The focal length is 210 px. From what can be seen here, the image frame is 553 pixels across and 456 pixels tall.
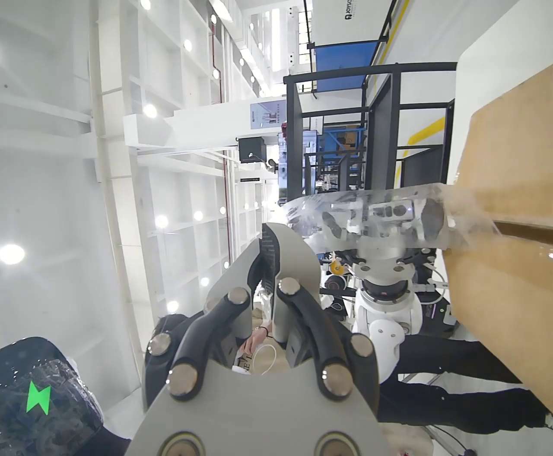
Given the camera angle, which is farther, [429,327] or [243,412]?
[429,327]

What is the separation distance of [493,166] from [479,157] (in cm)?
2.8

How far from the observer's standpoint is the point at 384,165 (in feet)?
2.317

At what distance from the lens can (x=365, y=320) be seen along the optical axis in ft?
1.168

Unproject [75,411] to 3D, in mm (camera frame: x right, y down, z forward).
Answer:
(-301, 276, 299)

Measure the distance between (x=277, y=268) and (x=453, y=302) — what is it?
275mm

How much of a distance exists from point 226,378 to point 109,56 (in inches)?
169.89

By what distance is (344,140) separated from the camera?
3.538 metres

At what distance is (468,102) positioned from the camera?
433 millimetres

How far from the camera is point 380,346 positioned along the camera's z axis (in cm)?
33.4

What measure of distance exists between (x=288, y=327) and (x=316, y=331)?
21mm

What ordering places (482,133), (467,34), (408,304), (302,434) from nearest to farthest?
(302,434), (482,133), (408,304), (467,34)

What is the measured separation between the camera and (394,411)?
68.4 cm

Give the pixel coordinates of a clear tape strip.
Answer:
(380, 215)

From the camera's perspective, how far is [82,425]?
29.3cm

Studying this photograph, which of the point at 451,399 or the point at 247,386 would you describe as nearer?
the point at 247,386

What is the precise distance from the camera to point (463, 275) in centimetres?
22.5

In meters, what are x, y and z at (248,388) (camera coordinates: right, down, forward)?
(-0.007, 0.047, 0.062)
